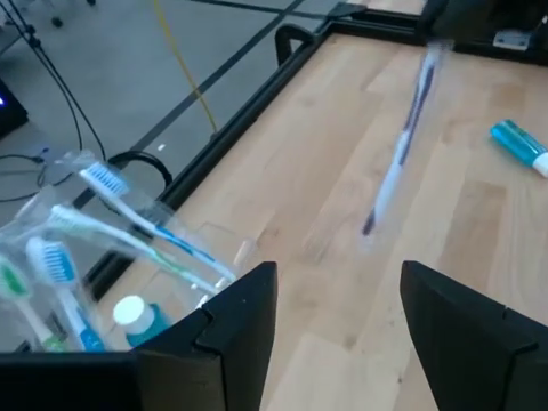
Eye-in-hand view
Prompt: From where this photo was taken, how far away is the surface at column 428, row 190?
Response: 41.9 cm

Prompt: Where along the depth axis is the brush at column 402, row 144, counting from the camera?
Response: 45.6 cm

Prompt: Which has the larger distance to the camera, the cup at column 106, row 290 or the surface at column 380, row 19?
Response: the surface at column 380, row 19

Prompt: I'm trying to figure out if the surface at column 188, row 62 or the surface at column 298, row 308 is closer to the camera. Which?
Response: the surface at column 298, row 308

